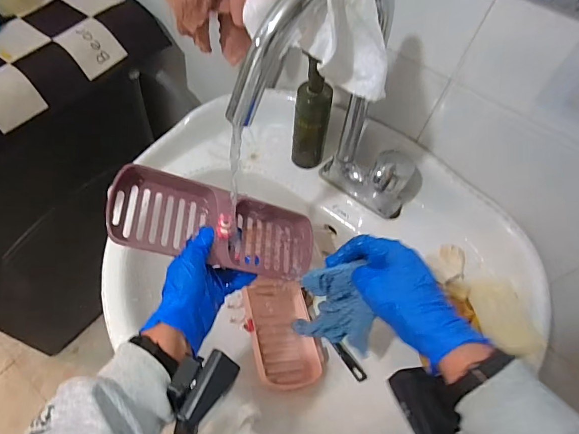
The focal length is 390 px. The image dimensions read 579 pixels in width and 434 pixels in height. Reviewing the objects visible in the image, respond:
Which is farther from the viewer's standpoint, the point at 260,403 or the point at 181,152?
the point at 181,152

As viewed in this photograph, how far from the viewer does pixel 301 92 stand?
0.508 m

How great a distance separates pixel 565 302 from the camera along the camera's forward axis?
612mm

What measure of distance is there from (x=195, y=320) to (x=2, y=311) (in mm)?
709

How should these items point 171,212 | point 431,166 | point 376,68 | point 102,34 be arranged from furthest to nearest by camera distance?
point 102,34 → point 431,166 → point 171,212 → point 376,68

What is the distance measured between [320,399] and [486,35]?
1.570ft

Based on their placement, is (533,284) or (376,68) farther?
(533,284)

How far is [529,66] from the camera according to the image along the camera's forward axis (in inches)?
16.60

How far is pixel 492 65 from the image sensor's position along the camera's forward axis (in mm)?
442

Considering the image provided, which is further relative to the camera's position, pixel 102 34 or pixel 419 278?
pixel 102 34

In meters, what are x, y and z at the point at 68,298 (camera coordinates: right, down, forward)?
(-0.562, 0.209, 0.930)

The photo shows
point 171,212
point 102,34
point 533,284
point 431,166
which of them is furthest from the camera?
point 102,34

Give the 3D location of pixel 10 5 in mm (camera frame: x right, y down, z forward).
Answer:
(-476, -359, 621)

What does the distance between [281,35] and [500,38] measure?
0.244 meters

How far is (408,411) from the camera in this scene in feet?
1.138

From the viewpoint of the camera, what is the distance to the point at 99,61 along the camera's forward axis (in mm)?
629

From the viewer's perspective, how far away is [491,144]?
52.9 centimetres

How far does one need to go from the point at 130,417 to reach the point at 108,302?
25.6 cm

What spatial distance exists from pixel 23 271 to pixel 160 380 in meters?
0.696

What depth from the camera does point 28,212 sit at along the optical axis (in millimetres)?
769

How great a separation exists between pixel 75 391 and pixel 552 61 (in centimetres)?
50.8

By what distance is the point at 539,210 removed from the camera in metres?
0.579

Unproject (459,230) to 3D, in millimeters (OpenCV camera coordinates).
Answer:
(224, 19, 562)
